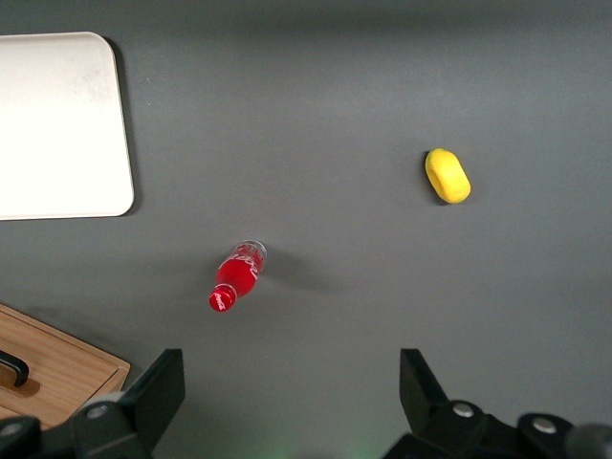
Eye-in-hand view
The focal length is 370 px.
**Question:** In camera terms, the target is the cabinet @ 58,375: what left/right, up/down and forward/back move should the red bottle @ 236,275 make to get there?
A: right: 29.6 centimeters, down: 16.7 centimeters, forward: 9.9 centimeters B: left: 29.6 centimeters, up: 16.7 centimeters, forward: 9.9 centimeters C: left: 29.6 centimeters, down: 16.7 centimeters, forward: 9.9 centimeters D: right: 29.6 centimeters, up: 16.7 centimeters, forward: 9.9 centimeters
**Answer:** C

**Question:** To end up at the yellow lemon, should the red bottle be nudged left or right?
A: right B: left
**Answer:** A

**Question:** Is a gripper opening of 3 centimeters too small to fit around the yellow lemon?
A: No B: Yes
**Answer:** B

